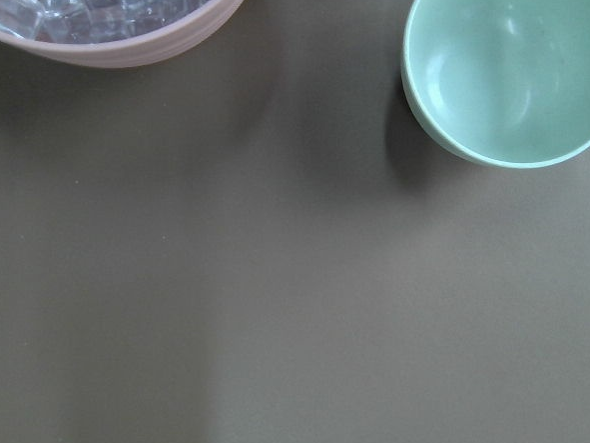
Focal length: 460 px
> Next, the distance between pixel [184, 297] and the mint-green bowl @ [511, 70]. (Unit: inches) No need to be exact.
Roughly 11 inches
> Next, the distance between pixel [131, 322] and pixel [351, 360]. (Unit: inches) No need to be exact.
Roughly 6 inches
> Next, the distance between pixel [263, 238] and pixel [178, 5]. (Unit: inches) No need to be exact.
Roughly 6 inches
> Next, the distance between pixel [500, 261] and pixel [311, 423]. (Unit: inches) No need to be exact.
Roughly 7 inches
